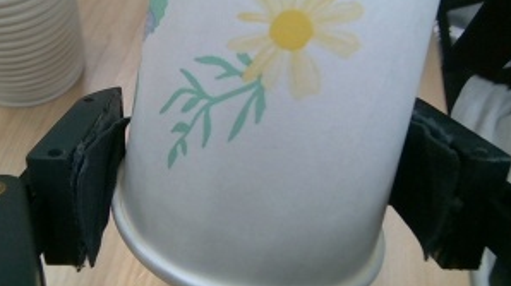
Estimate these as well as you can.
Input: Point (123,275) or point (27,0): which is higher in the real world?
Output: point (27,0)
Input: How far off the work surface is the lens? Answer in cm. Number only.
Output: 20.5
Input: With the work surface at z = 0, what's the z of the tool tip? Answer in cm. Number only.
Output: 11.3
